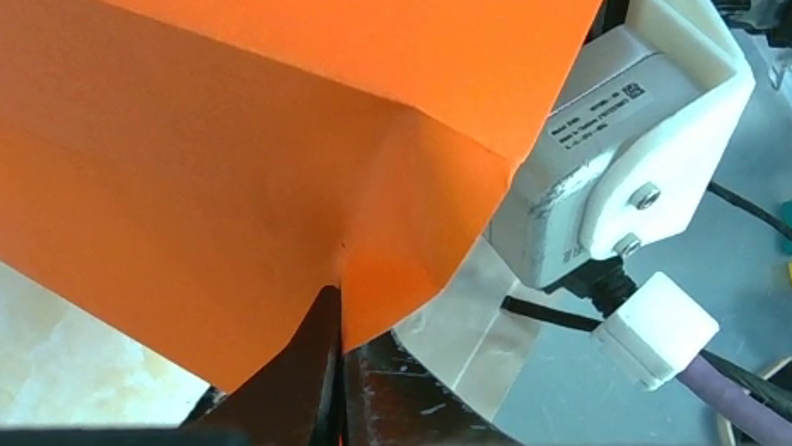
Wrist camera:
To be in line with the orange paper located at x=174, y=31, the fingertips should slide 2.5 centimeters to the left.
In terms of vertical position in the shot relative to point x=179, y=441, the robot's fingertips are further up.
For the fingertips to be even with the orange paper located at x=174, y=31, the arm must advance 0.7 centimeters.
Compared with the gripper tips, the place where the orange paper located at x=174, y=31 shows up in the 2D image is higher.
